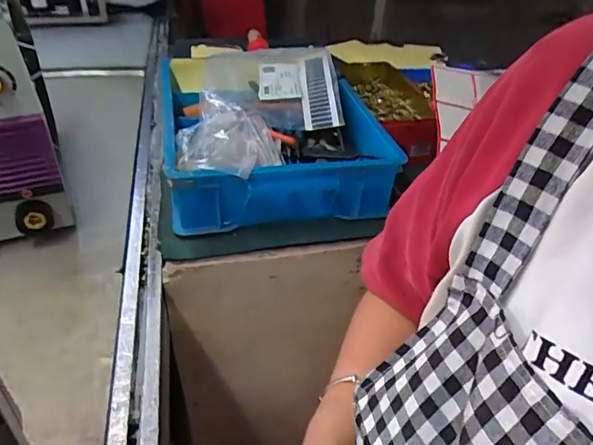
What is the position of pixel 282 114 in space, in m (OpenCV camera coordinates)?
(-0.019, -0.150, 0.682)

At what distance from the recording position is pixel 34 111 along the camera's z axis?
488 millimetres

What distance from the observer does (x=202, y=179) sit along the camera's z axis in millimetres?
516

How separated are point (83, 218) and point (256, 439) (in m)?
0.466

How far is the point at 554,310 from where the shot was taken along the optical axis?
216 mm

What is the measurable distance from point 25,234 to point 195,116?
266mm

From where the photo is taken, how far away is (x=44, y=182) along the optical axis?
530mm

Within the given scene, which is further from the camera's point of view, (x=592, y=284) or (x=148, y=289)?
(x=148, y=289)

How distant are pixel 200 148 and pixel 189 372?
29.9cm

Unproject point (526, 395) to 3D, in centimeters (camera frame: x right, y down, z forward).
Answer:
(10.0, 7.5, 21.3)

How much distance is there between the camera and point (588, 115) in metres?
0.235

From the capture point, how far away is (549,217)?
23.8 centimetres

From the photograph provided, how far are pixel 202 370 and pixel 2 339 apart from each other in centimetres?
27.1

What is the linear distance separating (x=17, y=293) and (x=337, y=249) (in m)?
0.341

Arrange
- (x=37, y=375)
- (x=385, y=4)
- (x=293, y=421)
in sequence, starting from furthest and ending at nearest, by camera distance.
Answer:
(x=385, y=4) > (x=293, y=421) > (x=37, y=375)

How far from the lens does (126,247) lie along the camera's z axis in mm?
582

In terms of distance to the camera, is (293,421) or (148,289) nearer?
(148,289)

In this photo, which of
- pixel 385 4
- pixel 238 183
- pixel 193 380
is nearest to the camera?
pixel 238 183

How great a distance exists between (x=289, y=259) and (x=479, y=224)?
31.3cm

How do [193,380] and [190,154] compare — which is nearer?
[190,154]

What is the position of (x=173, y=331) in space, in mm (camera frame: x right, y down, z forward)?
(-148, 132, 594)

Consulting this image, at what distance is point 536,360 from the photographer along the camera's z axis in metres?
0.215

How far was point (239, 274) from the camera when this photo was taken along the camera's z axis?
0.559 meters
